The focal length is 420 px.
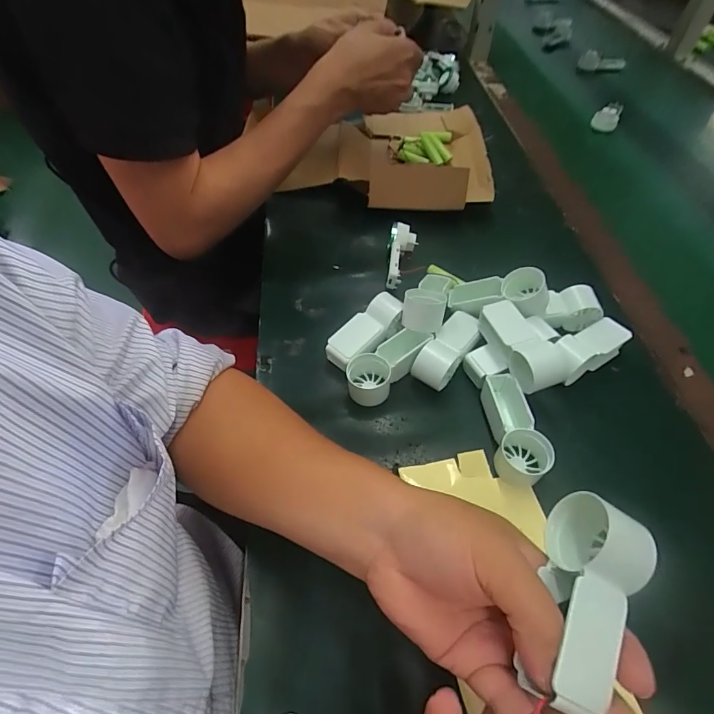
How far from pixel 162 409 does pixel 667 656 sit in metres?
0.413

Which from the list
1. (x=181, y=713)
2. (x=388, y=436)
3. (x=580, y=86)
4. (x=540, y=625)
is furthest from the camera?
(x=580, y=86)

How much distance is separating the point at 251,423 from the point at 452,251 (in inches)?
19.04

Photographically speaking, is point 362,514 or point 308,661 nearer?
point 362,514

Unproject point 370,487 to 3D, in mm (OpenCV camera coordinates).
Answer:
(8, 77, 248)

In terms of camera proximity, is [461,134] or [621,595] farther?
[461,134]

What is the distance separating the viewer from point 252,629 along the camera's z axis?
0.292 m

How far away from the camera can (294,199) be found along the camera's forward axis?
1.934 ft

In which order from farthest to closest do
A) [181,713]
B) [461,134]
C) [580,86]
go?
[580,86] → [461,134] → [181,713]

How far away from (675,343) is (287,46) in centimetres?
63.1

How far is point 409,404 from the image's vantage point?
39.9 cm

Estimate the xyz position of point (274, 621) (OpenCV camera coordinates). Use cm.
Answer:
(-5.8, 18.5, 29.5)

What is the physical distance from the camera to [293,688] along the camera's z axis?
27.3cm

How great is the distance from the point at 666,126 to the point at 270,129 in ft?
3.098

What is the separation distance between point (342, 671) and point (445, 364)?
0.240 metres

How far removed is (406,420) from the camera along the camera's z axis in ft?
1.263

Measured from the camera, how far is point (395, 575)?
0.699 ft

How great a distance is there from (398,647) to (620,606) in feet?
0.486

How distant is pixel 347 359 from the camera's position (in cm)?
40.1

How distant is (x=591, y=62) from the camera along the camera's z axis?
939mm

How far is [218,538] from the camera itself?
458 mm

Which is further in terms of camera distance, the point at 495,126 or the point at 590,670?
the point at 495,126

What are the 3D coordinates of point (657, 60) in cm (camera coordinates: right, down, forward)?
(68.6, -67.6, 96.2)
